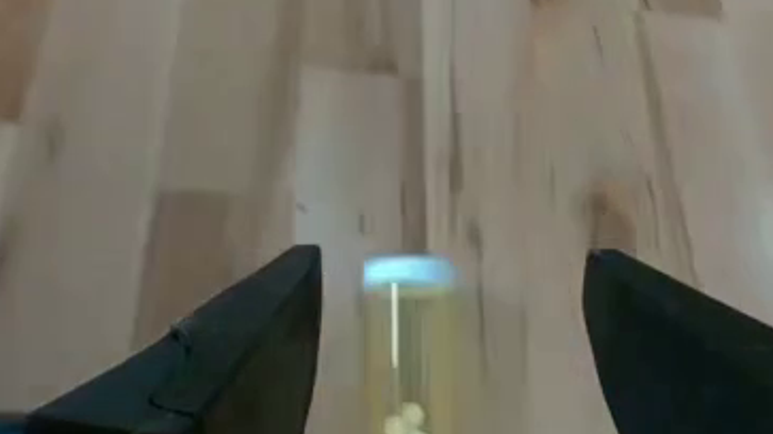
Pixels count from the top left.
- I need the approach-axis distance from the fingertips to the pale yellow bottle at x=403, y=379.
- About 75 millimetres, forward only.
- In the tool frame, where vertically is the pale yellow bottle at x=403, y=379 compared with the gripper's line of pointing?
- 77 millimetres down.
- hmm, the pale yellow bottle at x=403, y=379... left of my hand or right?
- Pretty sure it's left.
